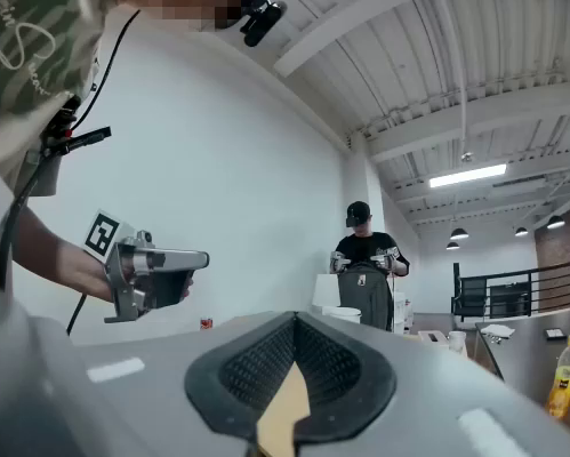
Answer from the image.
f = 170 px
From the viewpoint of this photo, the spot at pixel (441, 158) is 223.3 cm away.
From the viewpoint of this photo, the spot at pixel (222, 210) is 89.6 cm away.
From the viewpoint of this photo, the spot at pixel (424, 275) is 417.7 cm away.
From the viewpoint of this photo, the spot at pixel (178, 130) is 76.9 cm away.
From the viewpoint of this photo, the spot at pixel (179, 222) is 73.9 cm away.
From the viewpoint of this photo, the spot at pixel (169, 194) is 72.0 cm away.
